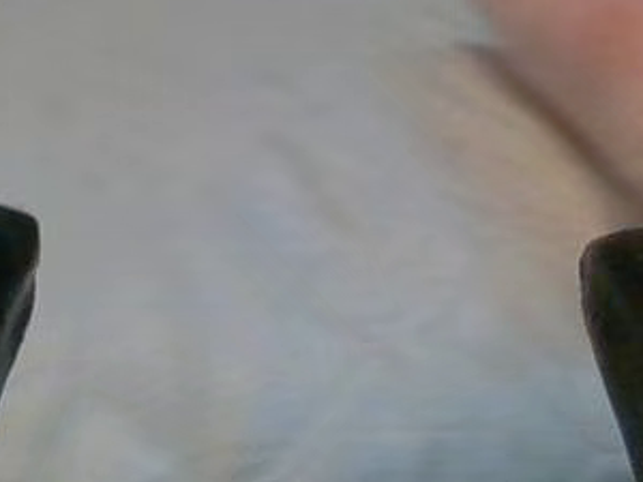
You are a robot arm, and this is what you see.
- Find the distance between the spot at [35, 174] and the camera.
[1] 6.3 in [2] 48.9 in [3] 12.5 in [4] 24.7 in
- 4
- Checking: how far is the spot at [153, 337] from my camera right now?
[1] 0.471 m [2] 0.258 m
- 1
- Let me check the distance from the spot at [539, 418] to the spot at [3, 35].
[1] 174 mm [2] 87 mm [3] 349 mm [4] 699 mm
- 4
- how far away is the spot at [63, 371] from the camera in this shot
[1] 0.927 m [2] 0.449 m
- 2
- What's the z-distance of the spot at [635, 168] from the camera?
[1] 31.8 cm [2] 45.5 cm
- 2
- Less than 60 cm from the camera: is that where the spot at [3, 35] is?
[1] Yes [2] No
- 2
